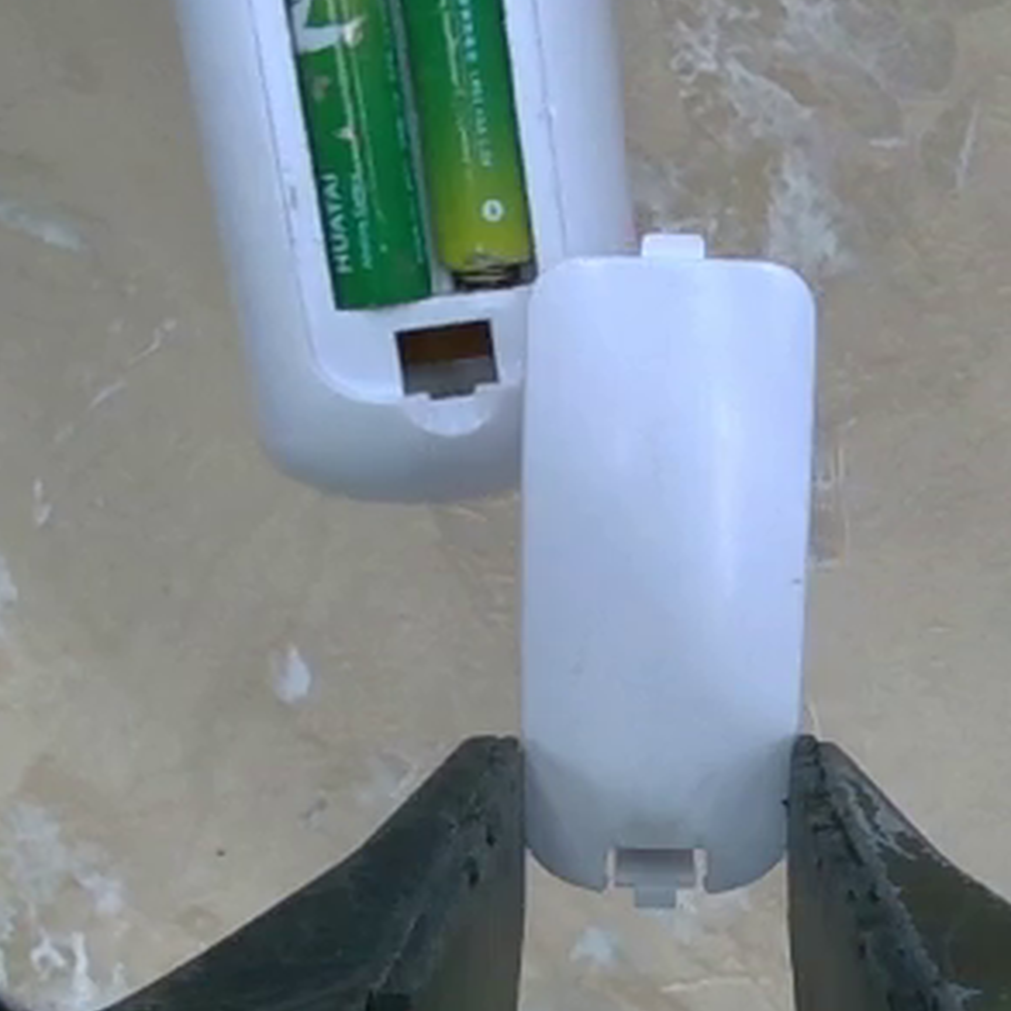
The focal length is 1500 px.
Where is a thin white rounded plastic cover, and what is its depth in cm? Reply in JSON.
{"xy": [667, 405], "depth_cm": 14.0}
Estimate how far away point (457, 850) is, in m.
0.107
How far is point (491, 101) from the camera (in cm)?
15.1
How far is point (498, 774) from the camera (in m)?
0.128
